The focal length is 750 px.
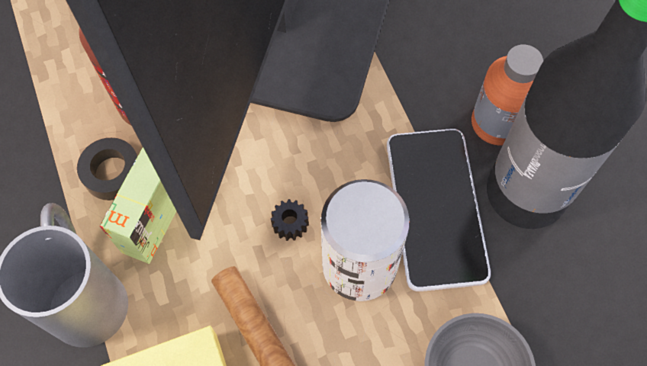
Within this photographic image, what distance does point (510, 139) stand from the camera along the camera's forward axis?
604 millimetres

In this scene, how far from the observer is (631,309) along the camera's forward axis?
64.9cm

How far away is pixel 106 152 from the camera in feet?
2.296

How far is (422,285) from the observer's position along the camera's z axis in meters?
0.651

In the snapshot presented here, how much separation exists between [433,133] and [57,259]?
1.164ft

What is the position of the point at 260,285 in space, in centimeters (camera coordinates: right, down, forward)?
(-5.6, 9.1, 66.1)

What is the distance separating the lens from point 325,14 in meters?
0.764

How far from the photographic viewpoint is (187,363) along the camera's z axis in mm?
598

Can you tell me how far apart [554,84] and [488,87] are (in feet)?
0.477

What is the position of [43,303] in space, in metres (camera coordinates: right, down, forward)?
(-0.238, 0.102, 0.634)

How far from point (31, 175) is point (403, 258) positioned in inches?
14.07

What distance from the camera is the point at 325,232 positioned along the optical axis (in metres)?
0.553

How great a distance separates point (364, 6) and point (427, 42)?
7.5cm

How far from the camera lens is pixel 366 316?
649 millimetres

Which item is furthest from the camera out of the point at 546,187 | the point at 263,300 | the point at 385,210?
the point at 263,300

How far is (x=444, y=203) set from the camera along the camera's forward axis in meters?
0.681

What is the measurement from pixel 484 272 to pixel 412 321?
7.6 cm

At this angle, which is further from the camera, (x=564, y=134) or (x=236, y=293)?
(x=236, y=293)

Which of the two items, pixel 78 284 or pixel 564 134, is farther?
pixel 78 284

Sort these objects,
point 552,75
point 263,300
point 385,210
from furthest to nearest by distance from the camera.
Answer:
point 263,300
point 385,210
point 552,75

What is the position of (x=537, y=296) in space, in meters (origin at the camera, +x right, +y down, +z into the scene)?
(0.187, 0.100, 0.654)

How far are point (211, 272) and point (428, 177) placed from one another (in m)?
0.216
